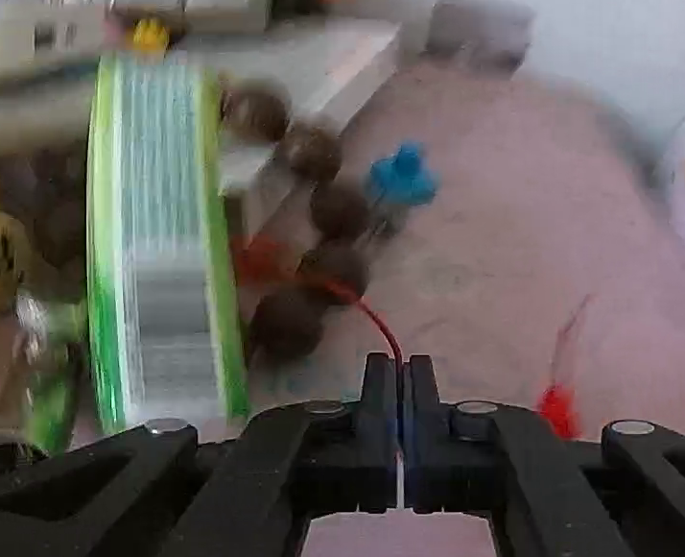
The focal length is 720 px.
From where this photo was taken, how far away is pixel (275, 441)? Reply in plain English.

0.095 m, roughly.

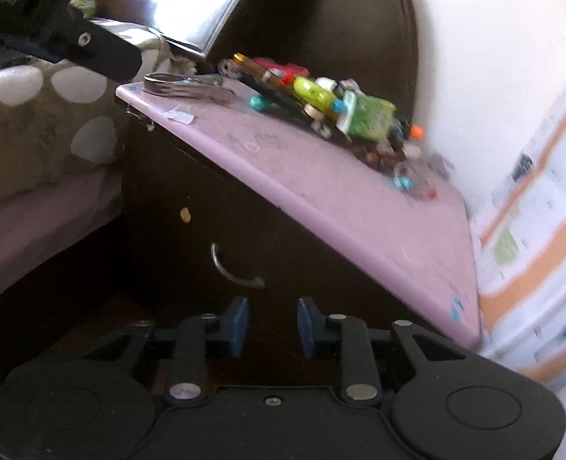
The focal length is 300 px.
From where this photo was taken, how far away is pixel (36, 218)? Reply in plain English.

0.304 m, roughly.

